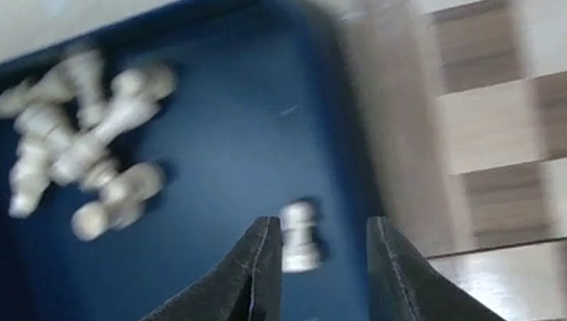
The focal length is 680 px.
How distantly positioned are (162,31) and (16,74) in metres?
0.06

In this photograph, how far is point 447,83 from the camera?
24.0 cm

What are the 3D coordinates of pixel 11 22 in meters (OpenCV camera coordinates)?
(-0.126, -0.064, 0.324)

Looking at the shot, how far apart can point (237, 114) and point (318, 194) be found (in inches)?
1.91

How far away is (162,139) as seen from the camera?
0.998 ft

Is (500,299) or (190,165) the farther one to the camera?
(190,165)

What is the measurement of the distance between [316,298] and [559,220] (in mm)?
109

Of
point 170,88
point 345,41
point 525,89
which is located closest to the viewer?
point 525,89

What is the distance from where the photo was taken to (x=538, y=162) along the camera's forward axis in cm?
23.3

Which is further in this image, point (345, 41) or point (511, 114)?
point (345, 41)

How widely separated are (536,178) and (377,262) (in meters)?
0.14

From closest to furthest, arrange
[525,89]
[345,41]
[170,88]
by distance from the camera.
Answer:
[525,89] < [345,41] < [170,88]

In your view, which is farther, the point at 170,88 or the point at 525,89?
the point at 170,88

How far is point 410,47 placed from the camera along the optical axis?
0.795 ft

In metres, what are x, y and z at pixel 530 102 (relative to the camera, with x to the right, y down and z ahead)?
(0.087, -0.020, 0.231)

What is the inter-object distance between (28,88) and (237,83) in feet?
0.32

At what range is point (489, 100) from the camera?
236 millimetres

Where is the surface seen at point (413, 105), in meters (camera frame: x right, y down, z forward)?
(0.048, -0.020, 0.245)

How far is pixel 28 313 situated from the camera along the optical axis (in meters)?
0.33

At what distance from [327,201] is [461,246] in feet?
0.20

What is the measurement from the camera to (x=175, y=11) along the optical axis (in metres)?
0.24

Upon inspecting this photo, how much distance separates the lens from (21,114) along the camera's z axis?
31.3cm

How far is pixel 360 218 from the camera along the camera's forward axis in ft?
0.77
